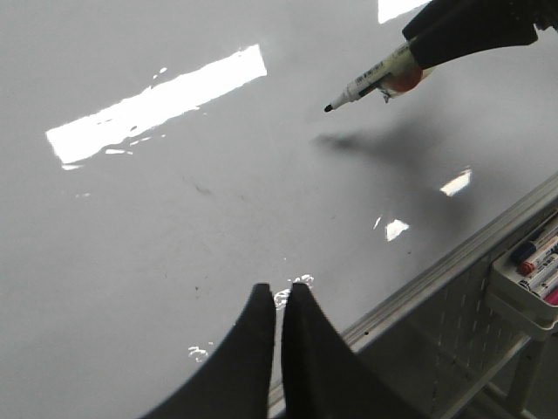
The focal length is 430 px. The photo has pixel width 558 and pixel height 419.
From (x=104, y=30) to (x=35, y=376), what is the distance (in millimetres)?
234

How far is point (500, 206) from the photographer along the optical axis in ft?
1.302

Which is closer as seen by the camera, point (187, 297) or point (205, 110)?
point (187, 297)

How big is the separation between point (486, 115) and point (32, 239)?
0.398m

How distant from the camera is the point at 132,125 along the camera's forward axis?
0.306m

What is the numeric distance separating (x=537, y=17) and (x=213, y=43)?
223 millimetres

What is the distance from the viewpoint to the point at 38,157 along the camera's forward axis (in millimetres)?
281

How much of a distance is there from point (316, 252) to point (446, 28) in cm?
17.3

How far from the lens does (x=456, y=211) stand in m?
0.380

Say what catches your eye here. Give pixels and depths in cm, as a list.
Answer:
- marker [375,78]: 30.4 cm
- rail [453,270]: 35.7 cm

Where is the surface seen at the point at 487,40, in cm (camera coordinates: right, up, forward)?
(12.4, 9.0, 25.8)

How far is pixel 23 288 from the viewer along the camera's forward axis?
259 millimetres

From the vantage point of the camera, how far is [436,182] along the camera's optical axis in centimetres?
37.9

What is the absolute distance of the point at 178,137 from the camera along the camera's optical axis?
0.315 m

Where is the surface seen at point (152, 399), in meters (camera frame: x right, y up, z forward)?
(-0.078, -0.126, 0.265)

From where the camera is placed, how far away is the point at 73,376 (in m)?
0.256

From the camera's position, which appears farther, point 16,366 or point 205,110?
point 205,110

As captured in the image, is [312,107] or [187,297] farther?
[312,107]
